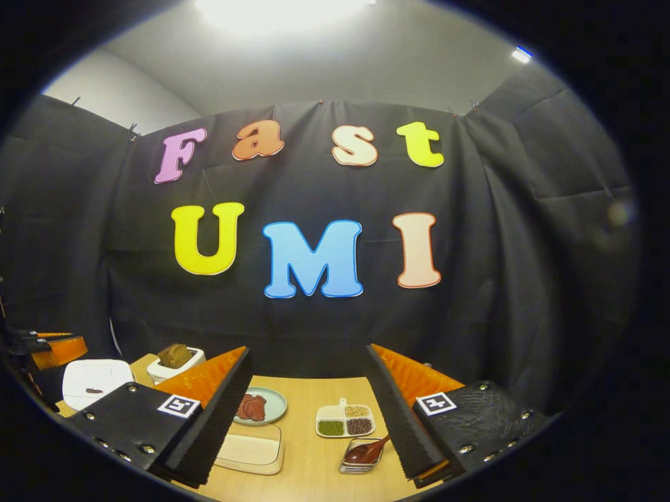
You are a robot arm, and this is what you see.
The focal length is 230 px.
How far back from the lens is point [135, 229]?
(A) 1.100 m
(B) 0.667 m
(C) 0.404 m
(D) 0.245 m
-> (B)
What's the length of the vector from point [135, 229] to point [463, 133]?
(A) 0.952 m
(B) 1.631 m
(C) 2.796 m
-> (B)
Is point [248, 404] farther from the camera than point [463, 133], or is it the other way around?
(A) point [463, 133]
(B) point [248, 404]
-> (A)
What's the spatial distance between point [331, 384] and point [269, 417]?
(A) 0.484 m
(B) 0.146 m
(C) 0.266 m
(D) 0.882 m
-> (C)
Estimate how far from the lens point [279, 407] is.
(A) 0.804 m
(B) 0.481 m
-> (B)
